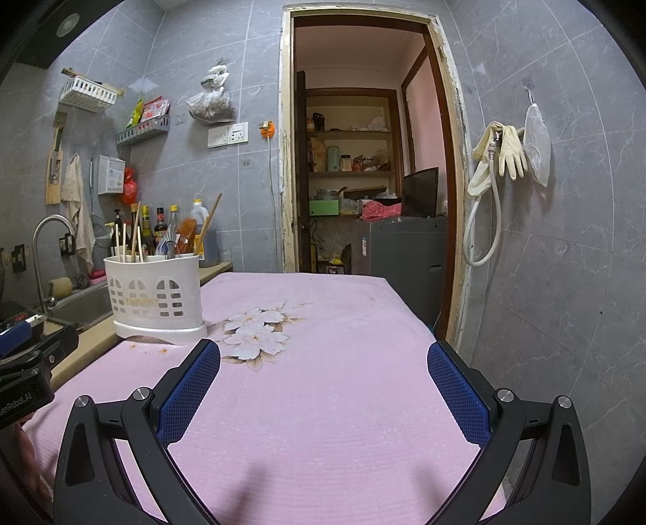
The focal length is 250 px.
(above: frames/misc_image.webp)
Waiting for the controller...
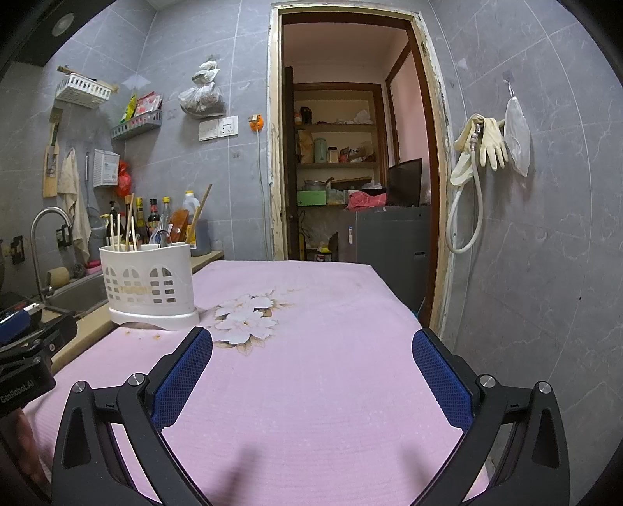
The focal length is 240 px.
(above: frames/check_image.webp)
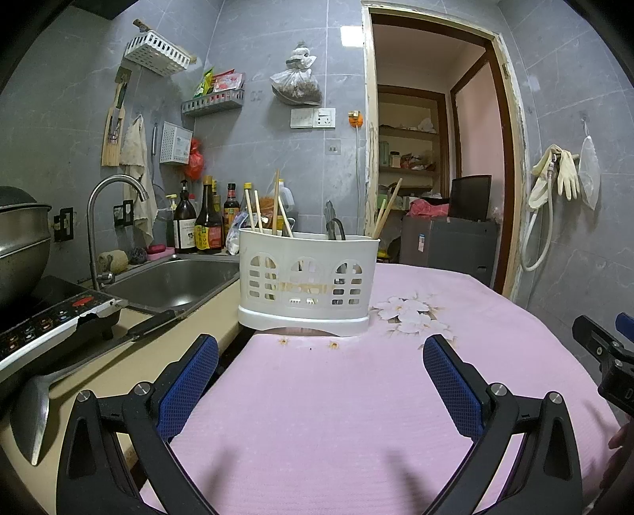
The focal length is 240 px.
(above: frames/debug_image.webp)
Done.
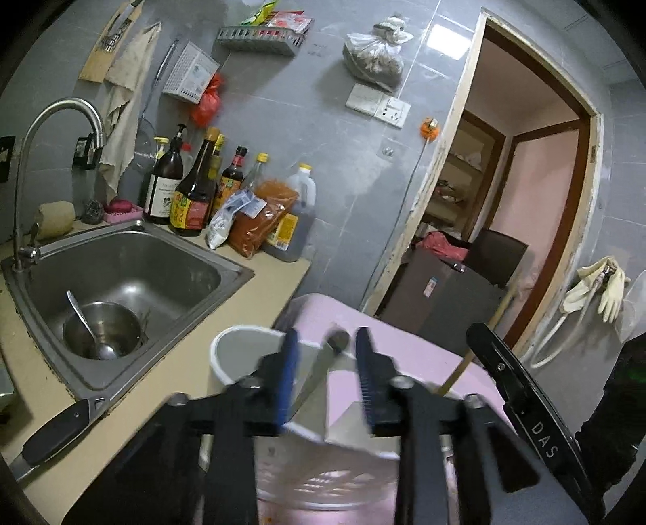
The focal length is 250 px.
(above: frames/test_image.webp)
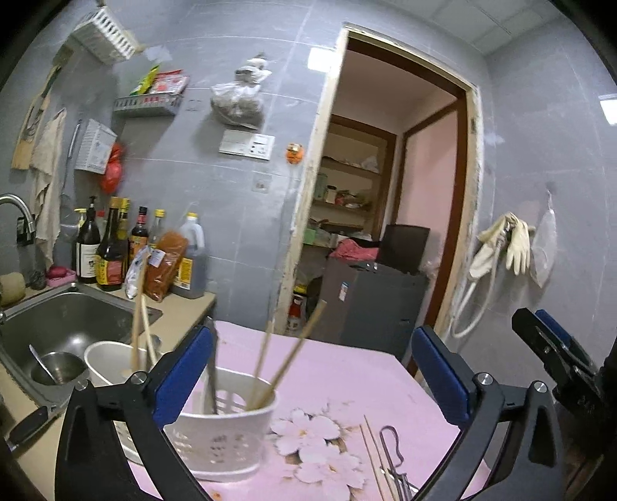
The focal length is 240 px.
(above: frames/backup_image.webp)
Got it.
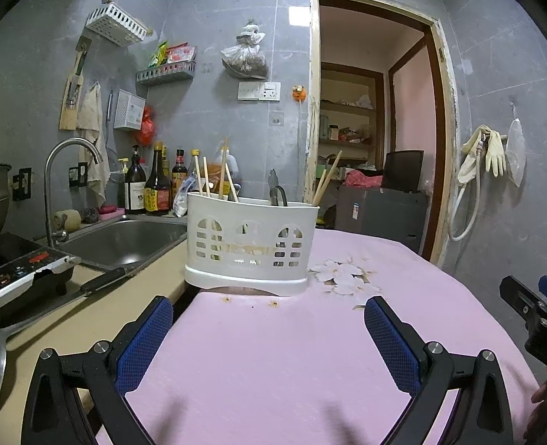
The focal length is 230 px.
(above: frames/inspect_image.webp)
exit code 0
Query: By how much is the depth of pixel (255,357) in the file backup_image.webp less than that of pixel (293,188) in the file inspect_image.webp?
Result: 0.467 m.
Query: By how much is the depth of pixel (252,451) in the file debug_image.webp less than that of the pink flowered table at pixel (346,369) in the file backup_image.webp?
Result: 0.330 m.
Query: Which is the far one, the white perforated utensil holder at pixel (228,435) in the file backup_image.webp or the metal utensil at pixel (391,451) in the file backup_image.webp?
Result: The metal utensil.
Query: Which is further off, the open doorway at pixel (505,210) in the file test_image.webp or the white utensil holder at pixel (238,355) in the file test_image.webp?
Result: The open doorway.
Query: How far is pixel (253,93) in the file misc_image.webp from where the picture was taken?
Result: 0.780 m.
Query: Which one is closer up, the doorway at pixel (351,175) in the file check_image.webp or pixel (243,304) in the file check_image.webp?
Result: Pixel (243,304) in the file check_image.webp.
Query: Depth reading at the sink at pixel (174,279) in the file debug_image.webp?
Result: 0.689 m.
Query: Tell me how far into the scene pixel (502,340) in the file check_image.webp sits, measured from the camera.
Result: 0.631 m.
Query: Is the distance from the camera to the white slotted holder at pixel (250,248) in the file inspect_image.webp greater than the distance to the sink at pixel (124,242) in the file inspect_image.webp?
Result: No.
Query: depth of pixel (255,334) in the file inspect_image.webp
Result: 0.226 m.
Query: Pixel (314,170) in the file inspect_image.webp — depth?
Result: 0.897 m.
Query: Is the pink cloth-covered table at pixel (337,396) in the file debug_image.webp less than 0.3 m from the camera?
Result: Yes.
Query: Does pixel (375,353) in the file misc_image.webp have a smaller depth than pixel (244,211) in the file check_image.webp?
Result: Yes.
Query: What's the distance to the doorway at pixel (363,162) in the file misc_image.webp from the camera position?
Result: 2.051 m.
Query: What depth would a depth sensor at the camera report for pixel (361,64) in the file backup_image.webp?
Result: 1.311 m.
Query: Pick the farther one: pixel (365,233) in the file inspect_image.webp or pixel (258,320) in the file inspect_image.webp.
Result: Pixel (365,233) in the file inspect_image.webp.
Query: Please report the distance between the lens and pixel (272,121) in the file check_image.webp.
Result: 0.818 m.
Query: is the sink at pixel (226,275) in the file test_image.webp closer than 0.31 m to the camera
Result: No.
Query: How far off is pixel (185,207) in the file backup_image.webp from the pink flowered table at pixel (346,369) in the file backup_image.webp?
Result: 0.675 m.
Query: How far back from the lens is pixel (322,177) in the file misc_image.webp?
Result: 2.087 m.
